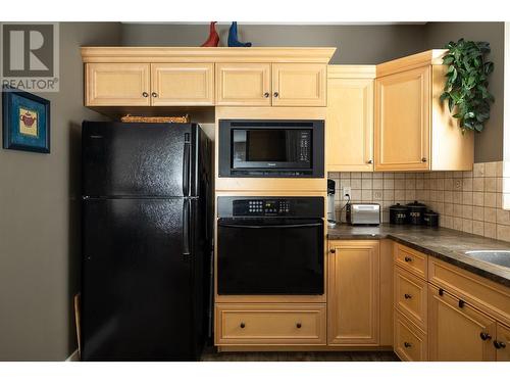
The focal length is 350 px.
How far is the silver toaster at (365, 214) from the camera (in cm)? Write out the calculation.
Opposite edges: (345, 213), (380, 213)
True size ~ 27.0 cm
Apparent size = 380 - 345 = 35 px
Distance from the camera = focal length * true size / apparent size = 350 * 27.0 / 35 = 270.0 cm
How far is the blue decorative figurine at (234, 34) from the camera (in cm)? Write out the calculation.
Opposite edges: (236, 21), (236, 47)
True size ~ 18.9 cm
Apparent size = 47 - 21 = 26 px
Distance from the camera = focal length * true size / apparent size = 350 * 18.9 / 26 = 254.4 cm
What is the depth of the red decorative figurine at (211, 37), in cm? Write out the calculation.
Opposite edges: (216, 21), (206, 47)
True size ~ 19.9 cm
Apparent size = sqrt((216 - 206)**2 + (47 - 21)**2) = 28 px
Distance from the camera = focal length * true size / apparent size = 350 * 19.9 / 28 = 248.7 cm
